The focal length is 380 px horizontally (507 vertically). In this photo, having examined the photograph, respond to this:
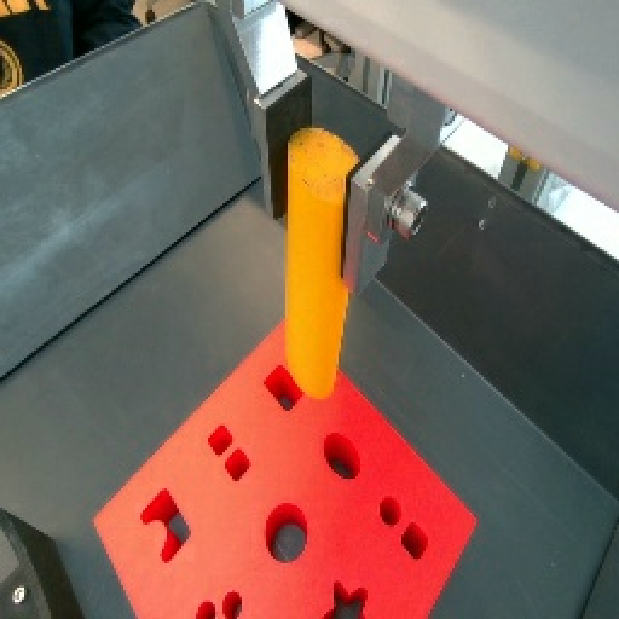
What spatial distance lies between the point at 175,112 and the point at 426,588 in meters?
0.526

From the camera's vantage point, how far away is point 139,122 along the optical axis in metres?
0.512

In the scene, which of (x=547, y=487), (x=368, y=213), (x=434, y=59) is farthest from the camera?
(x=547, y=487)

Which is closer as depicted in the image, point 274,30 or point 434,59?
point 434,59

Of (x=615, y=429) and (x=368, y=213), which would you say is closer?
(x=368, y=213)

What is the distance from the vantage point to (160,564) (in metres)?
0.300

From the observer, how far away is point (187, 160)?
1.780 ft

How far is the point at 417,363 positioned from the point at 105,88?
477 millimetres

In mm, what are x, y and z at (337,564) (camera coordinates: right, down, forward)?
(28, 152, 298)

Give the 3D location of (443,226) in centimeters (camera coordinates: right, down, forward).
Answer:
(15.2, -6.7, 40.5)

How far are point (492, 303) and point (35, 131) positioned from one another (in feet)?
1.809

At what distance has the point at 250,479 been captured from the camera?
33.1cm

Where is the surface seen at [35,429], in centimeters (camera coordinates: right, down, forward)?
(-29.3, 9.8, 40.9)

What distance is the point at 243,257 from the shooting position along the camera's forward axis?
0.521m

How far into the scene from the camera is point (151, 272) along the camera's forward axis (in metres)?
0.512

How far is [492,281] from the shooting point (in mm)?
385

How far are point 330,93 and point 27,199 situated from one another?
0.378 metres

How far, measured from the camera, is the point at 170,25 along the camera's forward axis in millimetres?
528

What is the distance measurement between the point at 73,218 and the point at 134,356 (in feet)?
0.518

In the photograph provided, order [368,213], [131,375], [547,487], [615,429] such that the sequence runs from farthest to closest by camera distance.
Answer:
[131,375]
[547,487]
[615,429]
[368,213]

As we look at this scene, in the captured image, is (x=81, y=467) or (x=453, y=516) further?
(x=81, y=467)

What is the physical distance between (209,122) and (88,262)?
0.227 metres

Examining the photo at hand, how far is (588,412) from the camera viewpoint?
1.163 ft
